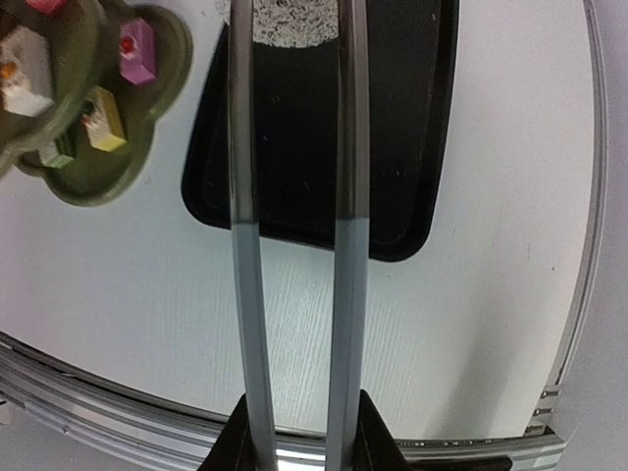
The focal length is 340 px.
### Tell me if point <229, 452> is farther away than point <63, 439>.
No

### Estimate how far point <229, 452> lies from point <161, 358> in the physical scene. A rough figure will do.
Approx. 33 cm

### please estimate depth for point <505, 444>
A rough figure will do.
Approx. 34 cm

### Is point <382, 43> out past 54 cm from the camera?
No

